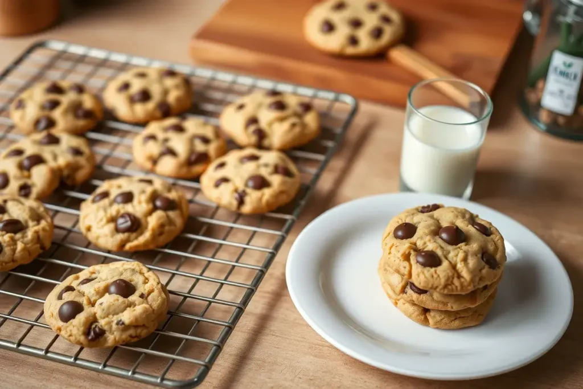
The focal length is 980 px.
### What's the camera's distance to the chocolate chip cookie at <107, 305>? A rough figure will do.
24 inches from the camera.

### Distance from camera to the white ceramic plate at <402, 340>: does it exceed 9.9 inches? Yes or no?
Yes.

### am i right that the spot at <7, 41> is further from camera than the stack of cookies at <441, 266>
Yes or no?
Yes.

